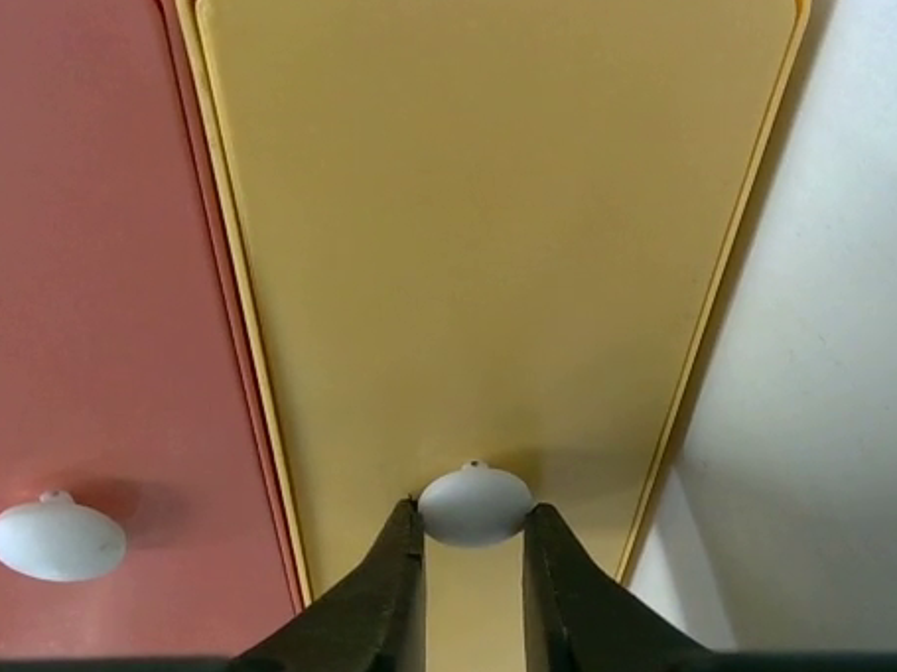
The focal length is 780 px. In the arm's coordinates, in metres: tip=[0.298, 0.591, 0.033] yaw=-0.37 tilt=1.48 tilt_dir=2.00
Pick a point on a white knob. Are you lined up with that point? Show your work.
White knob: pixel (52, 538)
Spot straight below the gripper: (478, 518)
Error right in the image: about 0.010 m (measured parallel to the ground, though from here the point appears left of the landing spot)
Error up in the image: about 0.002 m
Image right, in the arm's axes = (cos(yaw), sin(yaw)) = (cos(-0.37), sin(-0.37)) = (0.932, -0.362)
Image up, in the arm's axes = (-sin(yaw), cos(yaw)) = (0.362, 0.932)
Move = error right * image right + error up * image up = 0.010 * (0.932, -0.362) + 0.002 * (0.362, 0.932) = (0.010, -0.002) m
New position = tip + move = (0.298, 0.591) + (0.010, -0.002) = (0.308, 0.589) m
Distance to move = sqrt(0.010^2 + (-0.002)^2) = 0.010 m
Lined up (within 0.02 m)? 0.010 < 0.02, so yes
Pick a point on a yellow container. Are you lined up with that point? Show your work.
Yellow container: pixel (485, 131)
Spot straight below the gripper: (478, 518)
Error right in the image: about 0.051 m
Error up in the image: about 0.059 m
Image right, in the arm's axes = (cos(yaw), sin(yaw)) = (cos(-0.37), sin(-0.37)) = (0.932, -0.362)
Image up, in the arm's axes = (-sin(yaw), cos(yaw)) = (0.362, 0.932)
Move = error right * image right + error up * image up = 0.051 * (0.932, -0.362) + 0.059 * (0.362, 0.932) = (0.069, 0.037) m
New position = tip + move = (0.298, 0.591) + (0.069, 0.037) = (0.367, 0.628) m
Distance to move = sqrt(0.069^2 + 0.037^2) = 0.078 m
Lined up (within 0.02 m)? 0.078 >= 0.02, so no
